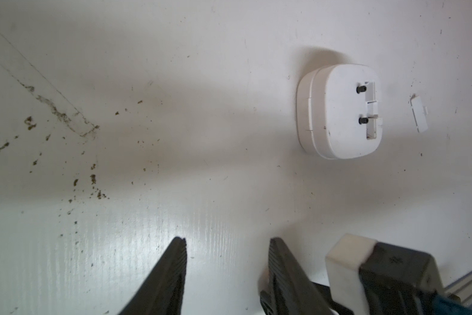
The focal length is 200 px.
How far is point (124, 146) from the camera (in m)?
0.150
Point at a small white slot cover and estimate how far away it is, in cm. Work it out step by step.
Pixel: (419, 113)
Endpoints: (414, 93), (424, 131)
Span in the image = sqrt((424 - 414)^2 + (131 - 93)^2) = 39 px
Real span: about 6.3 cm
Distance from the camera = focal length * real span / span in the image = 200 * 6.3 / 39 = 32.3 cm
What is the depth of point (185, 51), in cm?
16.7
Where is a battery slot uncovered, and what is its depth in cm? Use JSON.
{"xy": [372, 129], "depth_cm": 21.7}
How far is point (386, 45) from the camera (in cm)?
28.2
